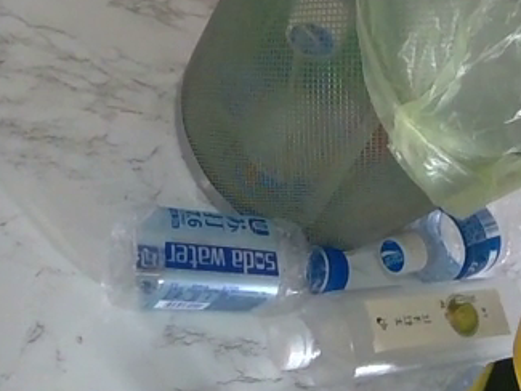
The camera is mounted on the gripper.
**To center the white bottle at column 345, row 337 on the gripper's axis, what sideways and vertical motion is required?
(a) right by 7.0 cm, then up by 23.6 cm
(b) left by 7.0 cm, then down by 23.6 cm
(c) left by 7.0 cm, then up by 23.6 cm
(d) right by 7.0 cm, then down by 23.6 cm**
d

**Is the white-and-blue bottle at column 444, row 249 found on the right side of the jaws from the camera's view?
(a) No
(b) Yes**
b

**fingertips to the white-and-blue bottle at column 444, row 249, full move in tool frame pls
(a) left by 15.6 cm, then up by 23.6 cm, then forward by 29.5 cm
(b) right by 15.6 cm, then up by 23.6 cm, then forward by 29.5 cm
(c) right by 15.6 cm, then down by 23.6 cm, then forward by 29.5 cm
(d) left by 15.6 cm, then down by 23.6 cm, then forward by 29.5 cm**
c

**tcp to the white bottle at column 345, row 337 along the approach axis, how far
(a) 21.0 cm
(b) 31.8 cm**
a

